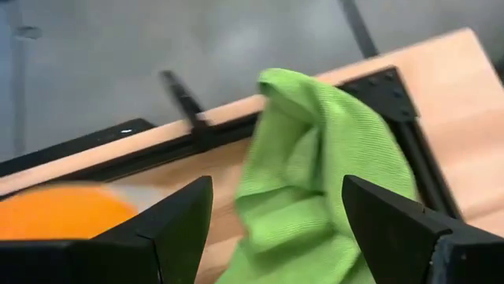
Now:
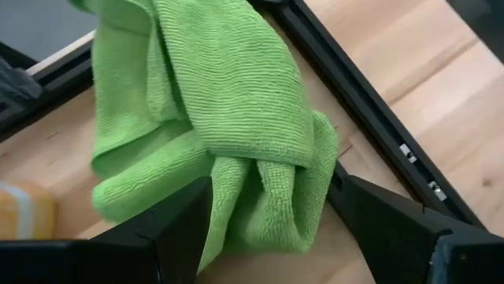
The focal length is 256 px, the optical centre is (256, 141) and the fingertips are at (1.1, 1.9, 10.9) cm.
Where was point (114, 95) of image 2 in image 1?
[263, 154]
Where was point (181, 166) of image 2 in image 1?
[310, 230]
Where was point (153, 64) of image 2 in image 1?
[306, 149]
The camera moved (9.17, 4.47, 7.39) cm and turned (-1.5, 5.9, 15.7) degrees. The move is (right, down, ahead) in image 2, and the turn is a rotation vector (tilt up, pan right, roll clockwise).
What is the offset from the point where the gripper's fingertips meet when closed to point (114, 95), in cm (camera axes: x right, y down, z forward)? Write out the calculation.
Same point in image 1: (263, 154)
Lens distortion: small
Corrected for the turn = (263, 154) rotated by (1.5, -5.9, -15.7) degrees = (239, 149)
Disparity in x = 239 - 114 = 125 px
Pixels from centre = 239 - 256 = -17 px
Depth = (focal length × move right - pixels from centre × move ahead) / disparity = (256 × 9.17 - (-17) × 7.39) / 125 = (2347.52 - (-125.63)) / 125 = 2473.15 / 125 = 19.8 cm
Right of the camera = (x - centre x) × depth / focal length = (114 - 256) × 19.8 / 256 = -11.0 cm
Down from the camera = (y - centre y) × depth / focal length = (95 - 141) × 19.8 / 256 = -3.6 cm
From the fingertips = (right, down, depth) - fingertips = (-11.0, -3.6, 19.8) - (1.1, 1.9, 10.9) = (-12.1, -5.5, 8.9) cm
Between the fingers? no
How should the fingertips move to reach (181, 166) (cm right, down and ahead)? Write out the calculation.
Same point in image 1: (310, 230)
Lens distortion: small
Corrected for the turn = (310, 230) rotated by (1.5, -5.9, -15.7) degrees = (303, 207)
Disparity in x = 303 - 181 = 122 px
Pixels from centre = 303 - 256 = 47 px
Depth = (focal length × move right - pixels from centre × move ahead) / disparity = (256 × 9.17 - 47 × 7.39) / 122 = (2347.52 - 347.33) / 122 = 2000.19 / 122 = 16.4 cm
Right of the camera = (x - centre x) × depth / focal length = (181 - 256) × 16.4 / 256 = -4.8 cm
Down from the camera = (y - centre y) × depth / focal length = (166 - 141) × 16.4 / 256 = 1.6 cm
From the fingertips = (right, down, depth) - fingertips = (-4.8, 1.6, 16.4) - (1.1, 1.9, 10.9) = (-5.9, -0.3, 5.5) cm
Between the fingers? no
